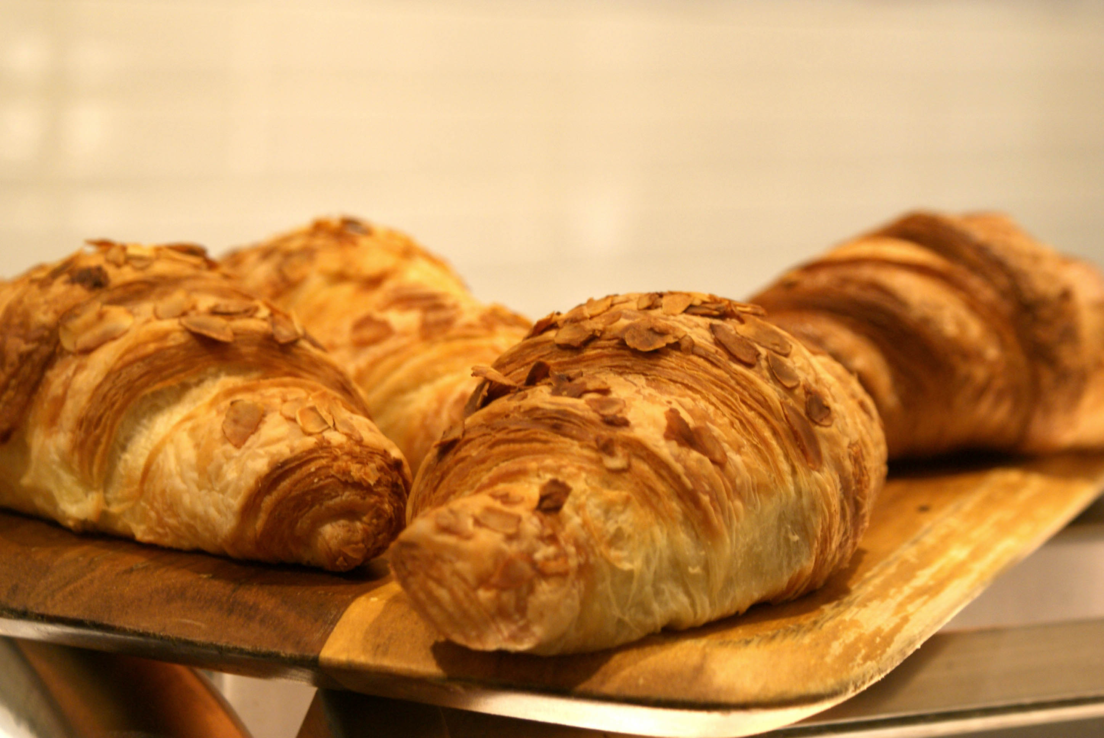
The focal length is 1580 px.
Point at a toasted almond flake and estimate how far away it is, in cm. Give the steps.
Location: (94, 327)
Endpoints: (58, 340), (132, 315)
Size in pixels = sqrt((132 - 58)^2 + (340 - 315)^2) = 78 px
Real size: about 2.0 cm
Distance from the camera = focal length * real size / size in pixels = 1580 * 2.0 / 78 = 40.5 cm
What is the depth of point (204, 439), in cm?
38.7
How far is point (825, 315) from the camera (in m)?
0.540
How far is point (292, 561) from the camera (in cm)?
38.5
